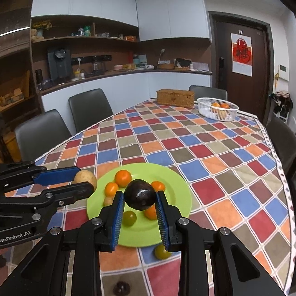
From the dark purple fruit near x=140, y=197, how far is the plate near x=181, y=195?
(a) 0.293 m (b) 0.078 m (c) 0.121 m (d) 0.188 m
(d) 0.188 m
Where along the depth axis is point x=78, y=216, counting from the camera?
(a) 0.157 m (b) 0.248 m (c) 0.099 m
(b) 0.248 m
From where this photo was taken, how far away is the plate near x=181, y=195?
(a) 0.067 m (b) 0.136 m (c) 0.276 m (d) 0.560 m
(c) 0.276 m
From this vantage point, how far off is the dark purple fruit near x=140, y=197?
(a) 0.114 m (b) 0.025 m (c) 0.053 m (d) 0.012 m
(a) 0.114 m
In this image, which is closer: point x=208, y=58 or point x=119, y=265?
(a) point x=119, y=265 (b) point x=208, y=58
(a) point x=119, y=265
I want to know how far point x=119, y=265 is from point x=208, y=58.
(a) 2.263 m (b) 1.241 m
(a) 2.263 m
I want to know how far point x=155, y=171 is from the camera.
(a) 0.346 m (b) 0.709 m (c) 1.456 m
(a) 0.346 m
How far are point x=78, y=216 and point x=96, y=126 from each other?
(a) 0.318 m (b) 0.508 m (c) 0.125 m (d) 0.199 m
(b) 0.508 m
